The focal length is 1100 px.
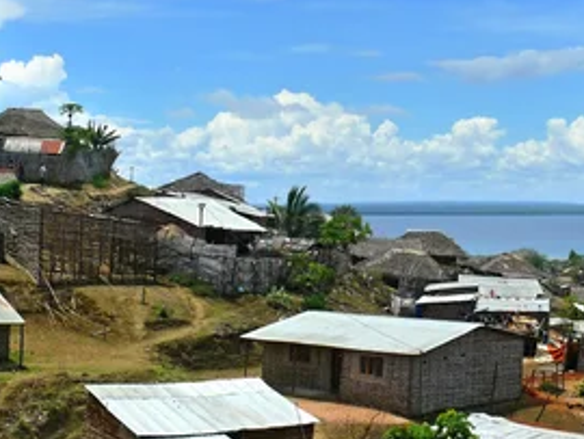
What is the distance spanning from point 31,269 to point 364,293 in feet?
49.1

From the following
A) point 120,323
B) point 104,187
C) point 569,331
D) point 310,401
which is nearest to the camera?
point 310,401

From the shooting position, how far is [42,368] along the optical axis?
29463 mm

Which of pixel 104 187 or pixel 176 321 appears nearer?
pixel 176 321

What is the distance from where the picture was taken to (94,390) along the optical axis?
22.8 m

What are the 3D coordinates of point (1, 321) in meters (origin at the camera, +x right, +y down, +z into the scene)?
(-7.39, 2.59, 29.26)

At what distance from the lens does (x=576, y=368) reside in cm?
3810

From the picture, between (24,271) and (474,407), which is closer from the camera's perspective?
(474,407)

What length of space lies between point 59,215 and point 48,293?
2.96 m

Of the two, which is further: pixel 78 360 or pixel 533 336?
pixel 533 336

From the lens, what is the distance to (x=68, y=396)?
87.7 ft

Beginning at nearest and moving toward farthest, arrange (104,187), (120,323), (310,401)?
(310,401), (120,323), (104,187)

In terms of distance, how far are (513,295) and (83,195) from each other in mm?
20288

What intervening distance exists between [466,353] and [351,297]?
1536cm

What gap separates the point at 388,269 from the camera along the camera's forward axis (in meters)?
54.6

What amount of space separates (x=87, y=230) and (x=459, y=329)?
14.4m

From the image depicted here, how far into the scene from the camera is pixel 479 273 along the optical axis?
59525 millimetres

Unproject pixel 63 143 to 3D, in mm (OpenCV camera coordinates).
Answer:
(-10864, -3649, 54258)

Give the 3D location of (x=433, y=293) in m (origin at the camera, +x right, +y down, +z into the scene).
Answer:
(6.34, 3.30, 48.99)

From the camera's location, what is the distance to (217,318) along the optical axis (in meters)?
36.7

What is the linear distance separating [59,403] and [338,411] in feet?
22.6

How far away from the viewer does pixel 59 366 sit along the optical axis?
30268 mm

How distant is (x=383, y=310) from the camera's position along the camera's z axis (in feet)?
152
